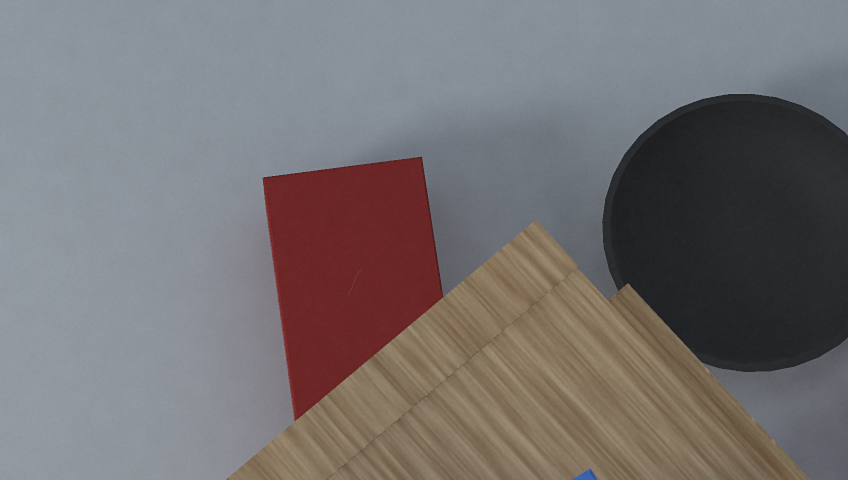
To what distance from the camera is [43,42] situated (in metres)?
1.193

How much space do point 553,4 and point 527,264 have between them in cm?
47.4

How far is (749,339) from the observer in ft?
3.785

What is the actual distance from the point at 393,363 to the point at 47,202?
465mm

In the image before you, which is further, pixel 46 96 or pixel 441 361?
pixel 46 96

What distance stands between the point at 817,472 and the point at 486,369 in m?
0.439

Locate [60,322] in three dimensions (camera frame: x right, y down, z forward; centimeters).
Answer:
(-14.3, 3.2, 115.8)

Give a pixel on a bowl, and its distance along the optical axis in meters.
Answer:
(736, 230), 1.171 meters

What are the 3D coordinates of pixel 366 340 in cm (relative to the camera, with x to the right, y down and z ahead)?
(-2.2, 3.8, 111.6)

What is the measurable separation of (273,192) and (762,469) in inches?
17.20

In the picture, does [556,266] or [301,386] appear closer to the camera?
[556,266]

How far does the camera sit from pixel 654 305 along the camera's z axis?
3.782ft

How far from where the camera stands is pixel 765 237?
117.0 centimetres

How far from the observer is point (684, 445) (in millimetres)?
728

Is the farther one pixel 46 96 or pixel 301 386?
pixel 46 96

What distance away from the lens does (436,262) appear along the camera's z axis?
1126 mm

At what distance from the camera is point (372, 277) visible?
3.687ft

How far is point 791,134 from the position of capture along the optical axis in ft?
3.839
